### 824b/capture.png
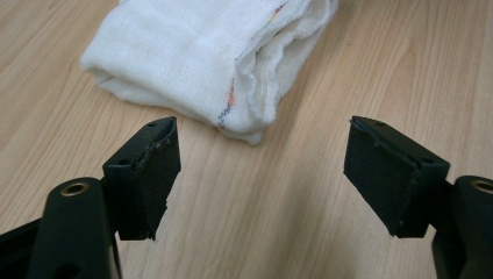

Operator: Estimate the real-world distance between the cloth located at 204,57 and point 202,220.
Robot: approx. 3.7 inches
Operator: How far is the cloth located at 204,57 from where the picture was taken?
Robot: approx. 5.9 inches
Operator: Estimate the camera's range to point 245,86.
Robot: approx. 5.5 inches
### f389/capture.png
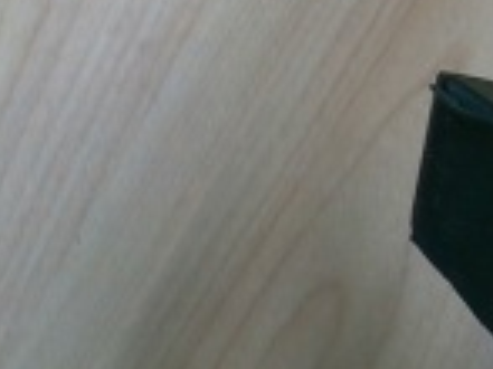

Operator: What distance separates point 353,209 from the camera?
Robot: approx. 5.6 inches
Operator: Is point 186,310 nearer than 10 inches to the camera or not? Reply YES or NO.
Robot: YES
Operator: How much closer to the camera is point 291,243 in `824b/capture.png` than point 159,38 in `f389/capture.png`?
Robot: 1.0 inches
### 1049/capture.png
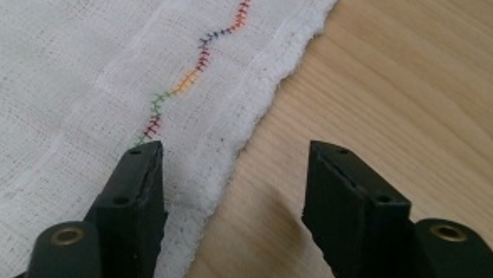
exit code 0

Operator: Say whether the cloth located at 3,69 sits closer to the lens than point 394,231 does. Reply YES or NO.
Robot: NO
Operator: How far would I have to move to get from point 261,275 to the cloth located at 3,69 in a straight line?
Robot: approx. 3.7 inches
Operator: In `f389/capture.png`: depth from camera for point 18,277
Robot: approx. 5.6 inches
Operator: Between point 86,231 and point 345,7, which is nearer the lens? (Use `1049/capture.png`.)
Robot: point 86,231
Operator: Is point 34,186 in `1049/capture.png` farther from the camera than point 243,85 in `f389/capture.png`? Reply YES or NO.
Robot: NO
